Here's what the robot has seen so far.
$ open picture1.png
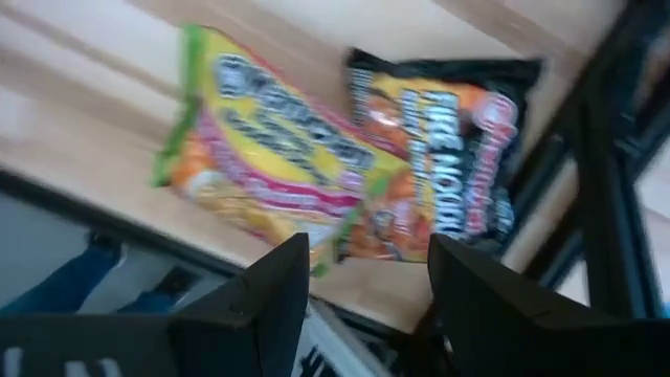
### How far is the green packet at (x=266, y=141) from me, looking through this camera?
18.6 centimeters

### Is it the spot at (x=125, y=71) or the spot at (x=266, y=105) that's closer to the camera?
the spot at (x=266, y=105)

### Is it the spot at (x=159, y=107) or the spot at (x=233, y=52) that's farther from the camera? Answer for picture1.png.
the spot at (x=159, y=107)

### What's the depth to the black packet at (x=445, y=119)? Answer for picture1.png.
21.0 centimeters

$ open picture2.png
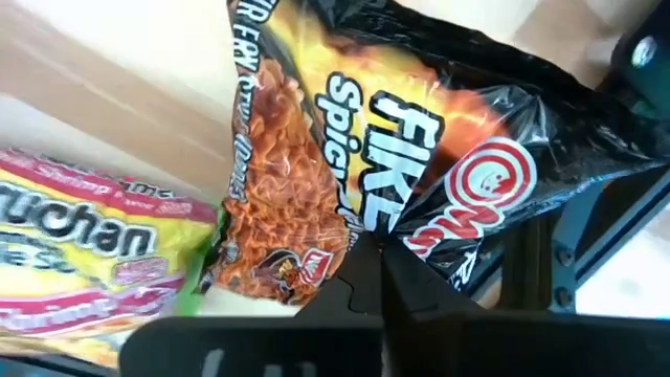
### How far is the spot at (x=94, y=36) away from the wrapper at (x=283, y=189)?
11.1 centimeters

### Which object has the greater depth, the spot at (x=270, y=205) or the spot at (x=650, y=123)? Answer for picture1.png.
the spot at (x=650, y=123)

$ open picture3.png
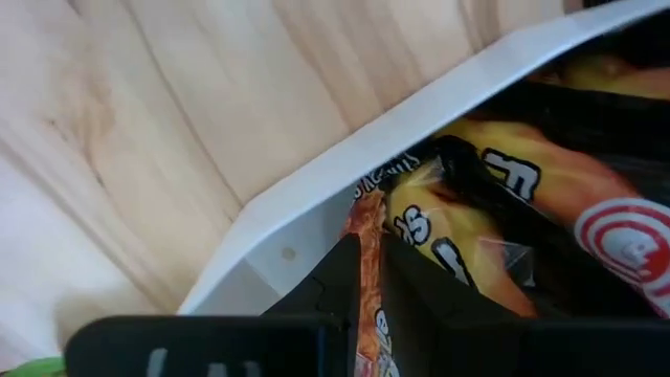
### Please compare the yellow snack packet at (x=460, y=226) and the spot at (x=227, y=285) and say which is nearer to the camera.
the yellow snack packet at (x=460, y=226)

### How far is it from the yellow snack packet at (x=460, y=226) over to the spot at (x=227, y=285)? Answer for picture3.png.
12.6 centimeters

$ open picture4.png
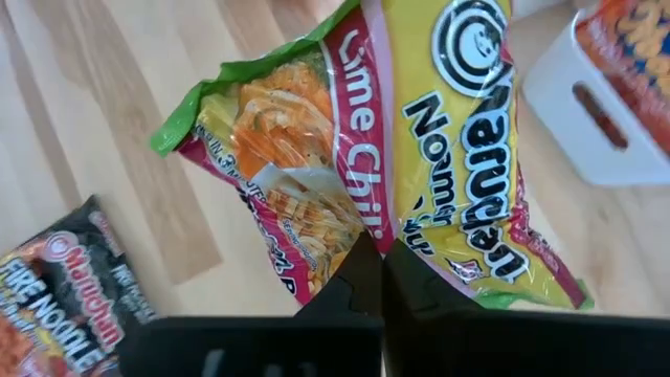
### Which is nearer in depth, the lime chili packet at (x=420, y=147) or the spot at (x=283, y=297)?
the lime chili packet at (x=420, y=147)

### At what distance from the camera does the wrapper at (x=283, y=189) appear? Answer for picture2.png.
11.5 centimeters

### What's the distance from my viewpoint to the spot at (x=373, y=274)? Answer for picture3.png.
10.5 centimeters

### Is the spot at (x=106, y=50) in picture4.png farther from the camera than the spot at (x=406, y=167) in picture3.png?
yep

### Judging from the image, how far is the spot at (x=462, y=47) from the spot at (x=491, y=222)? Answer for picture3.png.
8.1 centimeters

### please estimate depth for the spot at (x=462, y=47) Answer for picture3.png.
14.8 centimeters

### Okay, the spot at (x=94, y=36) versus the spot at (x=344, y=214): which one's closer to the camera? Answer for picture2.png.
the spot at (x=344, y=214)

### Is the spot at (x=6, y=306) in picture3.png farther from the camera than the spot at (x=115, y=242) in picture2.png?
yep

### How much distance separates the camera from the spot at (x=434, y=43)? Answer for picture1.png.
23.3 centimeters

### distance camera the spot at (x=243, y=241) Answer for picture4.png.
28.7 centimeters

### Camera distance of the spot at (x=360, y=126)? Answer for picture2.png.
9.1 centimeters

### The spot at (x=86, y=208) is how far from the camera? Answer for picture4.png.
27.7 centimeters

